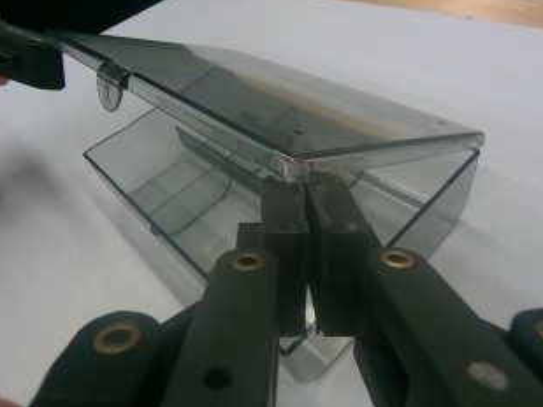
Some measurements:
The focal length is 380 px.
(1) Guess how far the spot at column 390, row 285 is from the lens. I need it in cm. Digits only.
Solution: 6.5
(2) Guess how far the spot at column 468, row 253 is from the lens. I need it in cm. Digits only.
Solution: 18.4
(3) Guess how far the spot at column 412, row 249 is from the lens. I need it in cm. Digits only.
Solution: 16.2
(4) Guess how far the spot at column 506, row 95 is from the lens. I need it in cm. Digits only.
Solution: 25.5
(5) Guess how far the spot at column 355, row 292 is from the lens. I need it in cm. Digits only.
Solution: 7.9
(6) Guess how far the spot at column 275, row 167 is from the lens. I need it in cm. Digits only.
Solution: 9.6
